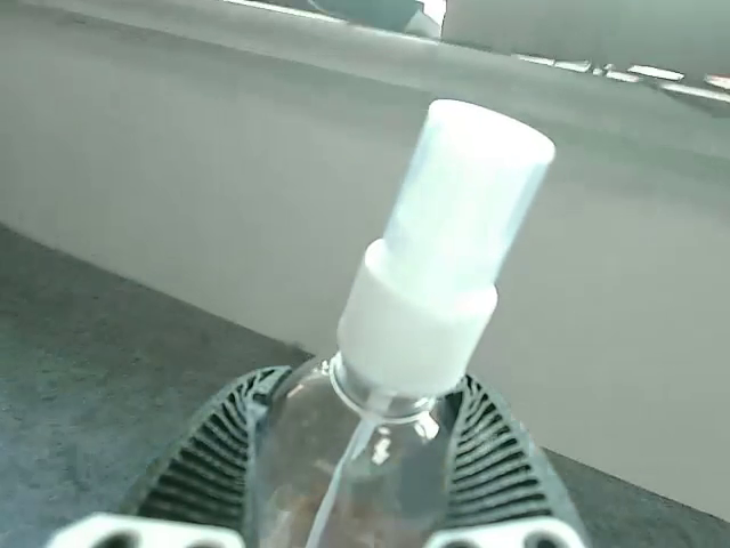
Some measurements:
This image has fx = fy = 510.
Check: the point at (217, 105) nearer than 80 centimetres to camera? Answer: yes
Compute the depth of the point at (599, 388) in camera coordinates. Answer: 36.5 centimetres
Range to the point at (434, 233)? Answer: 7.9 centimetres
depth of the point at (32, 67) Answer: 47.7 centimetres
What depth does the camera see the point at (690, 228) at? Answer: 31.1 centimetres
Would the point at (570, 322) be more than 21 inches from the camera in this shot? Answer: no
